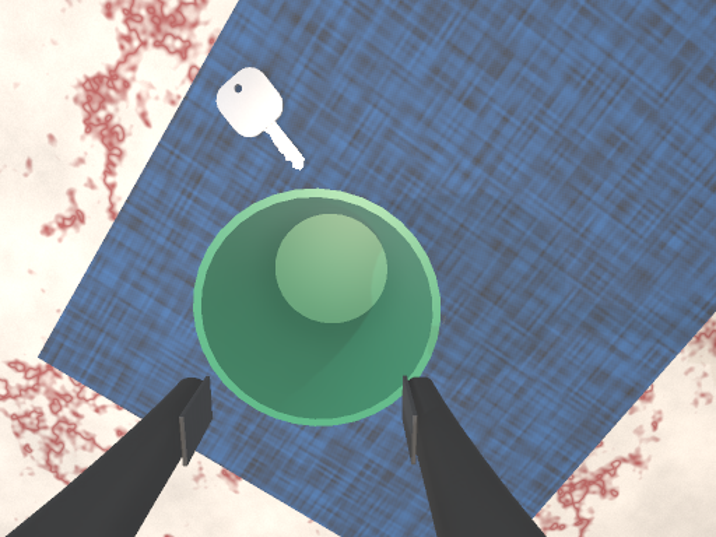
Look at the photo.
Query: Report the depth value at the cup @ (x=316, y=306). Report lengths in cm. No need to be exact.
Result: 26 cm.
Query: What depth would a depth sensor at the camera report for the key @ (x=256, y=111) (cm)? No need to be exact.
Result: 24 cm.
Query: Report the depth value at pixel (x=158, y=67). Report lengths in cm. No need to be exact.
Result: 24 cm.
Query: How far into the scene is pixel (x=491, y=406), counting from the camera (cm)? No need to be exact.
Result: 27 cm.
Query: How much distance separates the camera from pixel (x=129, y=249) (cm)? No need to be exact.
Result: 26 cm.
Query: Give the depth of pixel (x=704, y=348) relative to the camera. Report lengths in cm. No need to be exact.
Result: 26 cm.
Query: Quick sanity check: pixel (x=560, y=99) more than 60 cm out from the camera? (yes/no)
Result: No.
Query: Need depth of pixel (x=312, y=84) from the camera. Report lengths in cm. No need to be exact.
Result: 24 cm.
